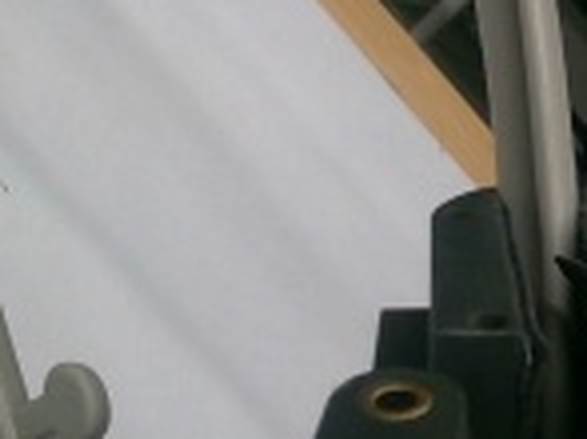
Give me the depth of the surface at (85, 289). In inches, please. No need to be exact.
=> Close to 11 in.
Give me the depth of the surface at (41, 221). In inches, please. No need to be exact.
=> Close to 11 in.
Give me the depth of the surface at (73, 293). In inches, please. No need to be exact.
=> Close to 11 in.
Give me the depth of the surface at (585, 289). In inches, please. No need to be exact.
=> Close to 3 in.
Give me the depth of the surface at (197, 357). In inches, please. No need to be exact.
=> Close to 12 in.
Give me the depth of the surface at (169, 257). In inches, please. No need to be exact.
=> Close to 12 in.
